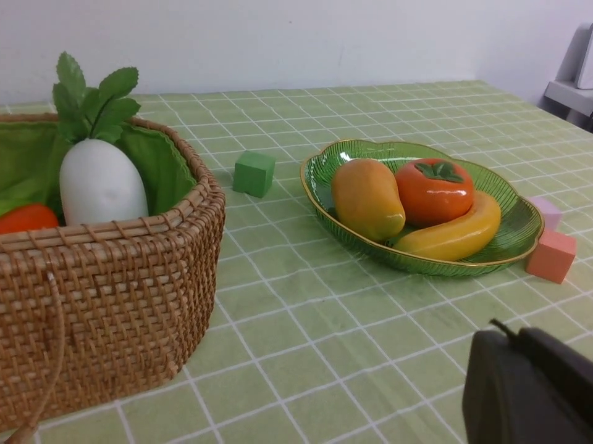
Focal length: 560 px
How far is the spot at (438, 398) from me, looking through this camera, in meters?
Approximately 0.395 meters

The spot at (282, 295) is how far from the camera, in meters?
Approximately 0.462 meters

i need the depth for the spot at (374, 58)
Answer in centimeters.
Approximately 93.5 centimeters

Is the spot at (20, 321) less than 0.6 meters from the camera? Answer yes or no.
Yes

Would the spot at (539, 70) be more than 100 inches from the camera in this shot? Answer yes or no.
No

